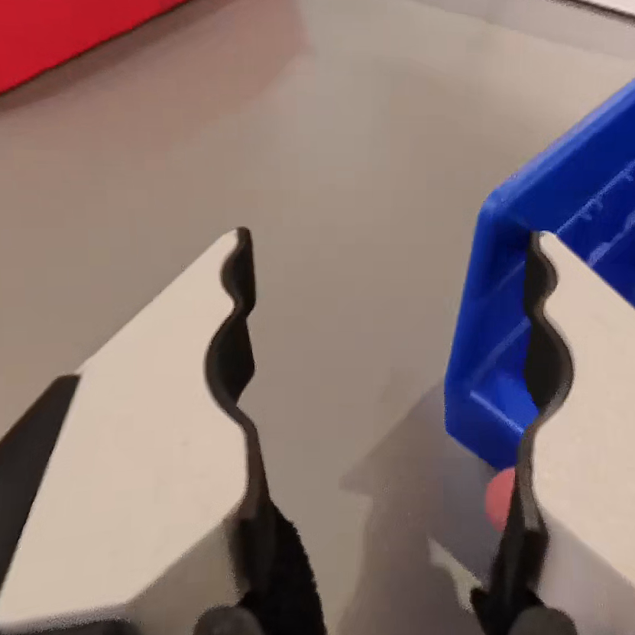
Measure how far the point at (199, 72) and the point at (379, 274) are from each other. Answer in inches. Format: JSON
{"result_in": 7.8}
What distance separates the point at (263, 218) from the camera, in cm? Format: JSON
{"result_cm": 28.6}
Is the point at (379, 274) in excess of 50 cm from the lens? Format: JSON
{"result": false}
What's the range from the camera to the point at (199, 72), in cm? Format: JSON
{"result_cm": 37.4}
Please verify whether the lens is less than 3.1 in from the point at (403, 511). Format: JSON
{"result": false}
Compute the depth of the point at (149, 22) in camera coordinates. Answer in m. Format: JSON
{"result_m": 0.419}
